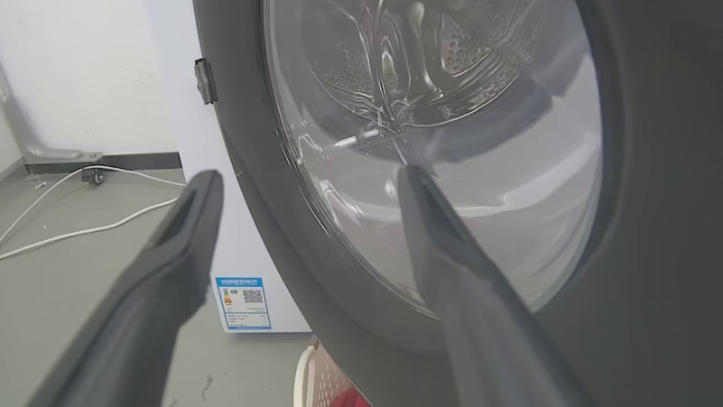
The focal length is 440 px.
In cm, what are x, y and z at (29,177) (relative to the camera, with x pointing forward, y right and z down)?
(119.2, -95.6, -7.0)

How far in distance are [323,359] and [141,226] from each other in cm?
65.6

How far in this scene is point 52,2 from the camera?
0.938 metres

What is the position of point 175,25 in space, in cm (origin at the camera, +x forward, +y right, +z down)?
(42.8, -19.3, -18.4)

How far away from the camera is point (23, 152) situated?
112.7 cm

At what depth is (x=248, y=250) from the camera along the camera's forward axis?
60.8 cm

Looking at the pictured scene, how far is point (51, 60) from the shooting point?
1.021m

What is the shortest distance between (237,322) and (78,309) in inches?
13.72

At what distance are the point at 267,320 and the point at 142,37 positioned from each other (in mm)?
753

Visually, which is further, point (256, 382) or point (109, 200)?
point (109, 200)

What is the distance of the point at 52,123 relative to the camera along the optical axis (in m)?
1.123

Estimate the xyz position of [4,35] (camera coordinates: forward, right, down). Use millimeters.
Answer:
(979, -889, -412)

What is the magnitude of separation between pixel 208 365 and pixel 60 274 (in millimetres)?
433

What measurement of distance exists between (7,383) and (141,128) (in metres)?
0.671

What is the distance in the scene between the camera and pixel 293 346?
719 millimetres

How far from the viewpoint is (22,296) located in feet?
2.744

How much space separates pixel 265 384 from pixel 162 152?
0.771 metres

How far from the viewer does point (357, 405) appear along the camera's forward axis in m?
0.565

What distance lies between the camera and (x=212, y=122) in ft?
1.618
